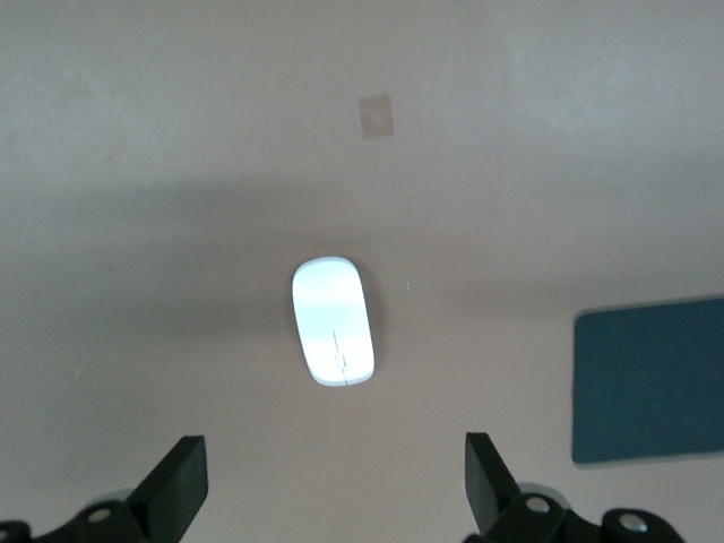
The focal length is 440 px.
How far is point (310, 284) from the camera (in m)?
0.354
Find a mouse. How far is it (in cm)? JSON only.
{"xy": [333, 321], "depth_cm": 36.1}
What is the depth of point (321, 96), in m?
0.325
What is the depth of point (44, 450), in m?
0.422
